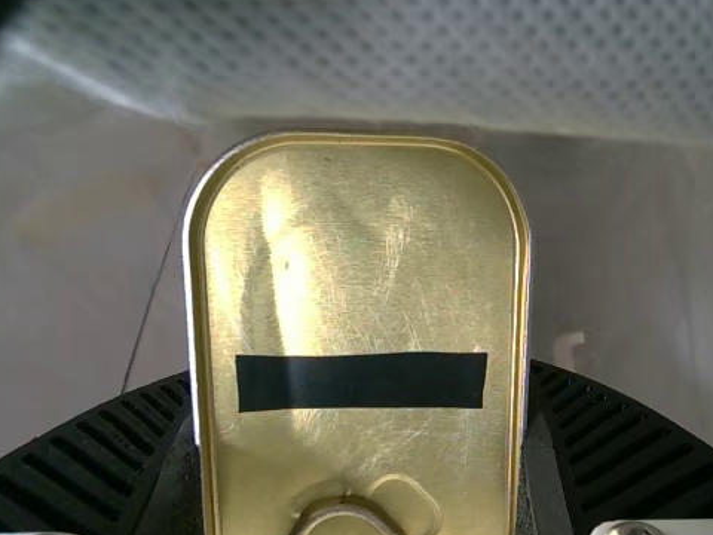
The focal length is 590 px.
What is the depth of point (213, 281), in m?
0.09
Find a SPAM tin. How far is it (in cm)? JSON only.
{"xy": [366, 308], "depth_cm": 9.2}
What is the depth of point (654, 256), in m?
0.30
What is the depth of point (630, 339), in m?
0.28
